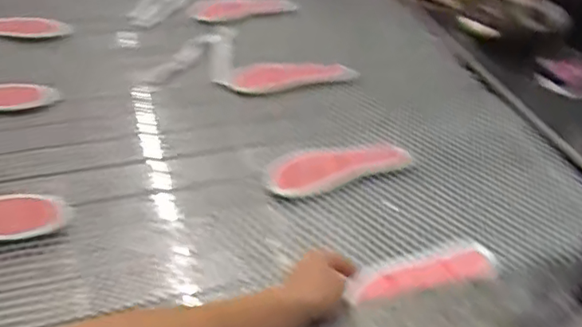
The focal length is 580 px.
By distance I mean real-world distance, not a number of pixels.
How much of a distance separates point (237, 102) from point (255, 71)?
0.292 feet

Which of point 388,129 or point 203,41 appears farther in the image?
point 203,41

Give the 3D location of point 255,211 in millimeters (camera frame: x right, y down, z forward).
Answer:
(-51, 69, 830)

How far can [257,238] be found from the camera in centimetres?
81.0

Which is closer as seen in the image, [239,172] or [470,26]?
[239,172]

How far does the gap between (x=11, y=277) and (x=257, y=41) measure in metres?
0.673

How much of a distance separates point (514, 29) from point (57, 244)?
92.9cm

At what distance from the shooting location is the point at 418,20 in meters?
1.219

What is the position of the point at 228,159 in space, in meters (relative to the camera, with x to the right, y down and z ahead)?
(-0.100, -0.007, 0.927)

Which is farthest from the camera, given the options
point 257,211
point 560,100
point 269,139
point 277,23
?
point 277,23

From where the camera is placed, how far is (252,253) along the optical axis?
78.0cm

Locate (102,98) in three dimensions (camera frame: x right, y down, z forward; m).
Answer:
(-0.336, -0.116, 1.033)

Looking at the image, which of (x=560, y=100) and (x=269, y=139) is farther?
(x=560, y=100)

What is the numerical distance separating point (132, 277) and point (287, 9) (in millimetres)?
682

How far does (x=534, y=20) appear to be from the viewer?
1.144 metres

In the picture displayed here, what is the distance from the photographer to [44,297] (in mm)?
729

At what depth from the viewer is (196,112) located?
101.5 centimetres

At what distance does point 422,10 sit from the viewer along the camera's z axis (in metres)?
1.236

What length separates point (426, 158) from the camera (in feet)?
3.008

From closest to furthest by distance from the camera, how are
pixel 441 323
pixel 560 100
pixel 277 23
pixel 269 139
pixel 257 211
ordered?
pixel 441 323, pixel 257 211, pixel 269 139, pixel 560 100, pixel 277 23

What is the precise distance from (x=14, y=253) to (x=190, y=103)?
418 millimetres

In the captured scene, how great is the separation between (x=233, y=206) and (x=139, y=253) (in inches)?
6.06

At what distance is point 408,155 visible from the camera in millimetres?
909
